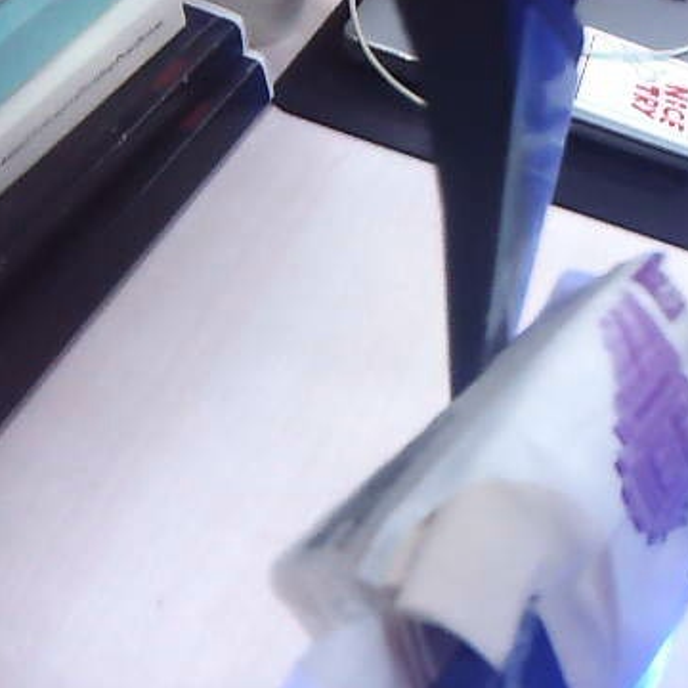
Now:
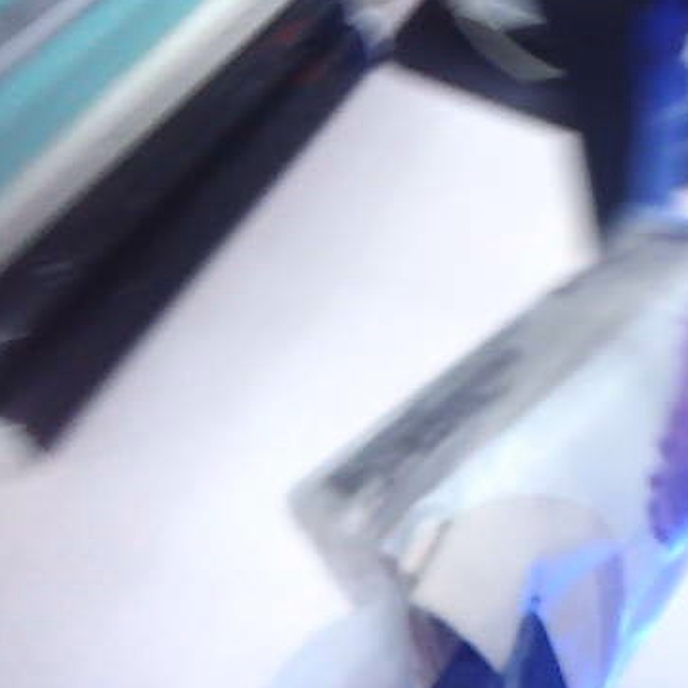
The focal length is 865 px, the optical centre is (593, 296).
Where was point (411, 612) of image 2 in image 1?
moved
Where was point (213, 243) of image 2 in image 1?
[87, 311]
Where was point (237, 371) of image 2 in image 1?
[123, 454]
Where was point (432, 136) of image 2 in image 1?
[330, 184]
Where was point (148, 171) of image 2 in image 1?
[9, 233]
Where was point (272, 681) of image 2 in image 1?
out of view
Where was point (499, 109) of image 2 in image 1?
[400, 154]
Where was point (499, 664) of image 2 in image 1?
on the gripper
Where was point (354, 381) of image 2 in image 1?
[260, 454]
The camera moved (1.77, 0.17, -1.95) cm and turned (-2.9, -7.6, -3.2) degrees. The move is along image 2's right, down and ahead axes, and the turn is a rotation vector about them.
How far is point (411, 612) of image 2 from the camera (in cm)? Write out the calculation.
Same point in image 1: it moved, so can't triangulate
Estimated depth: about 9.4 cm
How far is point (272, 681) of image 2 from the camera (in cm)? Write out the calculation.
Same point in image 1: out of view, so can't triangulate
Estimated depth: about 30.7 cm
